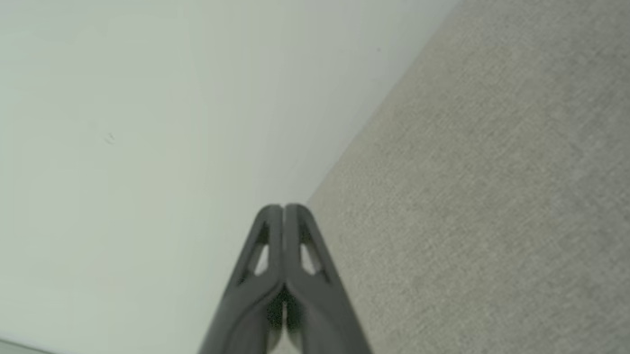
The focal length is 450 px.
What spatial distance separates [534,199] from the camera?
21.1 centimetres

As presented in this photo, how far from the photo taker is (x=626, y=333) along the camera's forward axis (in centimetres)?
15.4

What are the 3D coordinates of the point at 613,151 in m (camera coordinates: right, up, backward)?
(0.120, 0.010, -0.187)

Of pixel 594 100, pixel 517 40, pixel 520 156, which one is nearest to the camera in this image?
pixel 594 100

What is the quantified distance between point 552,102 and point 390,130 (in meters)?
0.16

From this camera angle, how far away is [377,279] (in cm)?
29.4

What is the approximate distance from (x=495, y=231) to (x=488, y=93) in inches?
3.84

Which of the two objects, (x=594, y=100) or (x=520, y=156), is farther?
(x=520, y=156)

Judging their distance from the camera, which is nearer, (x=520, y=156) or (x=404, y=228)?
(x=520, y=156)

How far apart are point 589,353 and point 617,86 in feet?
0.37

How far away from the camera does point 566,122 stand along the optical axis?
214mm

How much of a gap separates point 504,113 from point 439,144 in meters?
0.05

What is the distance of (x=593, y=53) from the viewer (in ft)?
0.71

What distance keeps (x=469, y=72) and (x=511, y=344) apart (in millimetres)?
187

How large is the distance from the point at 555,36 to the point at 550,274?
13.3 cm

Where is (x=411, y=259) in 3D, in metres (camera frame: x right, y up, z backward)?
(0.058, -0.050, -0.272)

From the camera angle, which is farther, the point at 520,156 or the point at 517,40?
the point at 517,40

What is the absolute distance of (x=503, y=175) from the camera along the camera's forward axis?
0.23 m

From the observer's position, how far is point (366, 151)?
0.41 meters

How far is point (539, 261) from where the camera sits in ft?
0.64

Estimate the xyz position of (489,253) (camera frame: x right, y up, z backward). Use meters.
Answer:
(0.084, -0.037, -0.219)

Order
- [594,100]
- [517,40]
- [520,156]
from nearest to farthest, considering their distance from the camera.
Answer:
[594,100], [520,156], [517,40]

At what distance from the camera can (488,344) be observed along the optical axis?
19.7cm
